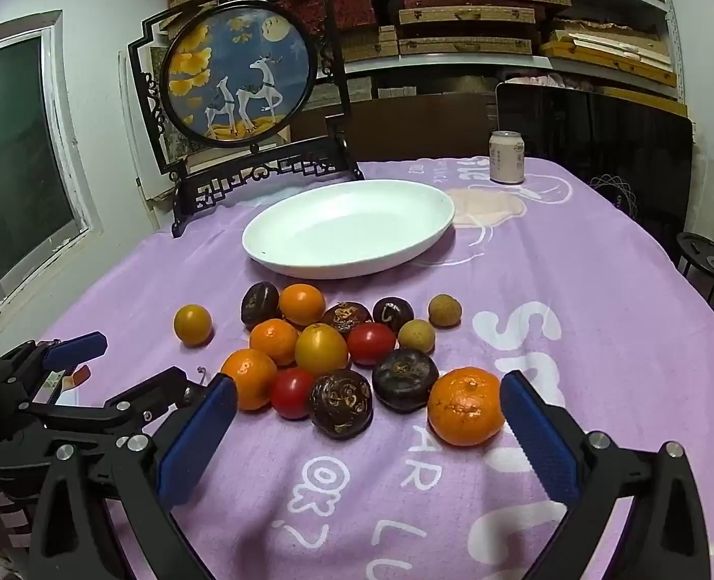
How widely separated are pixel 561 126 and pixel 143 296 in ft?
4.240

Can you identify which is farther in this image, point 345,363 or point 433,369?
point 345,363

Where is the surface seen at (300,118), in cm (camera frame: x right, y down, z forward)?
(-24.6, -72.0, 117.4)

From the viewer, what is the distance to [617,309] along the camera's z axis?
200mm

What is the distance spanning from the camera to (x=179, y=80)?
0.424 meters

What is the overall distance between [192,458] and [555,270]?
1.027ft

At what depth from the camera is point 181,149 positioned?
1381 millimetres

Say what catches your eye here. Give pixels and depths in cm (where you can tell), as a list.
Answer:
- drink can [506,157]: 45.8 cm
- yellow-orange fruit [192,325]: 24.9 cm
- white oval plate [273,258]
- black stand [239,72]: 45.5 cm

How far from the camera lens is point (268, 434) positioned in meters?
0.179

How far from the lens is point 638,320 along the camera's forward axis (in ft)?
0.601

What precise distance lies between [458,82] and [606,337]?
1.234 m

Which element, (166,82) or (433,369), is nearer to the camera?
(433,369)

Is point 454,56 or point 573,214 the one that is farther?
point 454,56

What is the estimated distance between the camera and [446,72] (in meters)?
1.022

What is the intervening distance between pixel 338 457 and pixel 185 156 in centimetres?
165.2

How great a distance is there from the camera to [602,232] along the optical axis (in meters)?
0.295

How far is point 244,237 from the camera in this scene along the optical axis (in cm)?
35.1

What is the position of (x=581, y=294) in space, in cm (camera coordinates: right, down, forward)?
(19.7, 0.4, 22.6)
